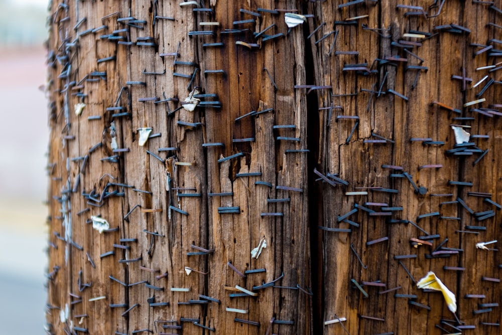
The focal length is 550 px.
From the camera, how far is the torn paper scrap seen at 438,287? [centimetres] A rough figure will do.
31 cm
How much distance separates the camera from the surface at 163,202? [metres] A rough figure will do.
0.32 m
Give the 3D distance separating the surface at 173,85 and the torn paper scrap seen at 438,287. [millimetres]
188 mm
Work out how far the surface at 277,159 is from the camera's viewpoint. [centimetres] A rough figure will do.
31 cm
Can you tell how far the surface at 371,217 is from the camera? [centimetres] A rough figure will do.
31 cm
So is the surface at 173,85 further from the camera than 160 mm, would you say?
Yes
